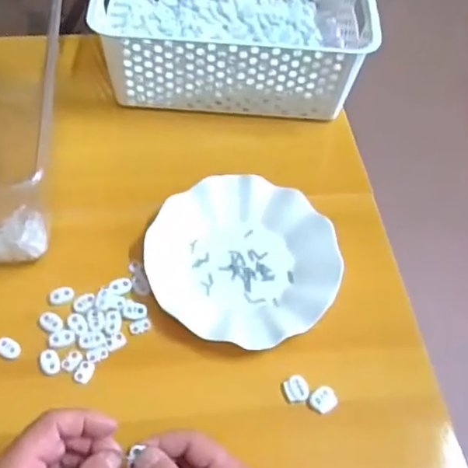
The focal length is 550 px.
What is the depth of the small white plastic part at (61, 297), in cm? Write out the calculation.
Opposite edges: (48, 301), (75, 292)
Real size: about 2.6 cm
Size in pixels = sqrt((75 - 48)^2 + (301 - 292)^2) = 28 px
Depth = focal length * real size / size in pixels = 550 * 2.6 / 28 = 51.1 cm
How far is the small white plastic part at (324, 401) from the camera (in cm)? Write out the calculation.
Opposite edges: (311, 408), (334, 390)
Real size: about 2.5 cm
Size in pixels = sqrt((334 - 311)^2 + (408 - 390)^2) = 29 px
Depth = focal length * real size / size in pixels = 550 * 2.5 / 29 = 47.4 cm
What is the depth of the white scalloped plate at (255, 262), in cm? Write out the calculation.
Opposite edges: (142, 262), (343, 262)
Real size: about 19.5 cm
Size in pixels = 343 - 142 = 201 px
Depth = focal length * real size / size in pixels = 550 * 19.5 / 201 = 53.4 cm
